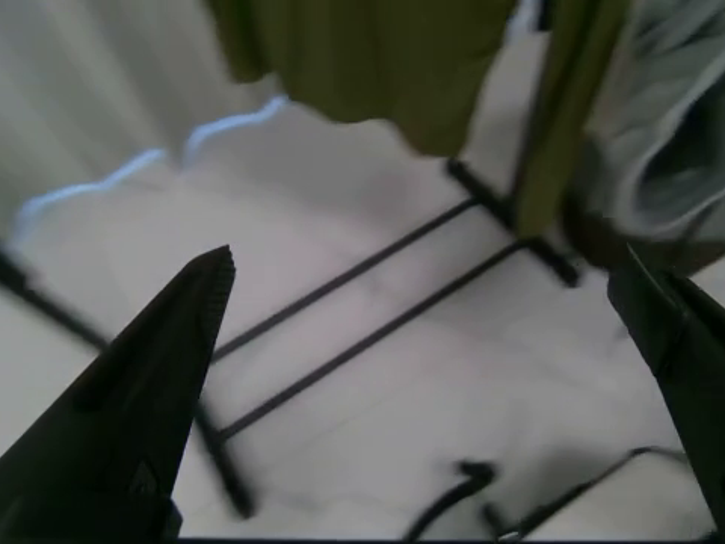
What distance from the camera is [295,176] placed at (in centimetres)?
117.8

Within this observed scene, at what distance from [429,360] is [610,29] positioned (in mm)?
613

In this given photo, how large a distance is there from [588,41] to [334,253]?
678mm

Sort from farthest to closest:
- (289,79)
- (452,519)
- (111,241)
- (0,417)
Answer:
(111,241), (0,417), (452,519), (289,79)

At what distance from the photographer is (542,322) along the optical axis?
3.019ft

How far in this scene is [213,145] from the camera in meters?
1.255

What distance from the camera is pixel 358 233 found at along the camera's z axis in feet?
3.516

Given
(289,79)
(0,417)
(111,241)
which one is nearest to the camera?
(289,79)

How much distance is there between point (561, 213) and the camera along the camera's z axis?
3.140 ft

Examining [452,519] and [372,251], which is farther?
[372,251]

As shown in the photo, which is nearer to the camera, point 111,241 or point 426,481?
point 426,481

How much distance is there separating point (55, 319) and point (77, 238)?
68.9 centimetres

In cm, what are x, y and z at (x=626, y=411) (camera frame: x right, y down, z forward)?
(45.4, 24.1, 82.4)

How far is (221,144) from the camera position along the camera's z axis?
125.6cm

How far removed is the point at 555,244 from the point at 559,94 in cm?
51.6

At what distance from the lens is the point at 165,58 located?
1.085 metres

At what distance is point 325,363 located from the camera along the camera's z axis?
91.9 cm

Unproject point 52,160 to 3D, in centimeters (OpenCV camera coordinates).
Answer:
(-69.8, -25.0, 112.7)

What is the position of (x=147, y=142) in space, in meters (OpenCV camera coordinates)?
(-0.513, -0.309, 1.193)

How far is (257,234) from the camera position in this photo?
1.095 m

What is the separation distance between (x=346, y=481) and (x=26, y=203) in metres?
0.974

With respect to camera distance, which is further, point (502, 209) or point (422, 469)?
point (502, 209)

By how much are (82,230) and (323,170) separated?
57.1 cm
